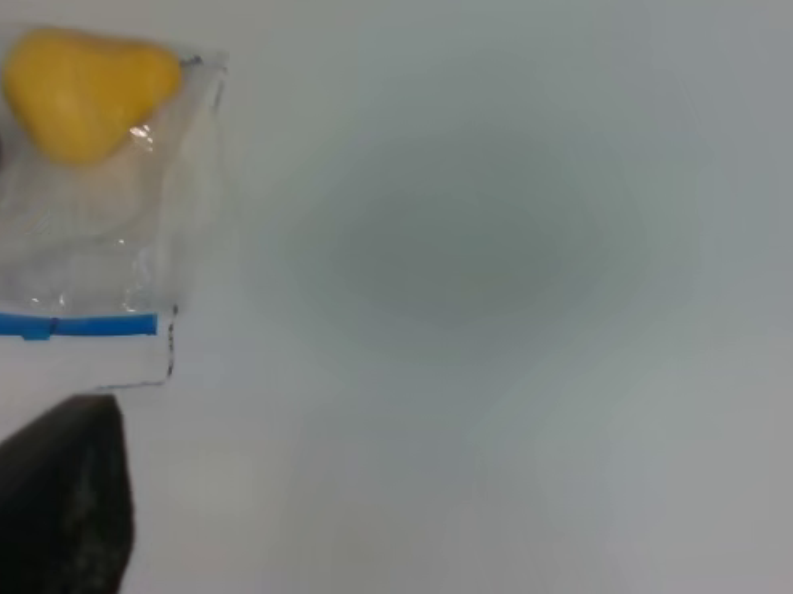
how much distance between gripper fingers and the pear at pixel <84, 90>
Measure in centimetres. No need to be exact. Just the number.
43

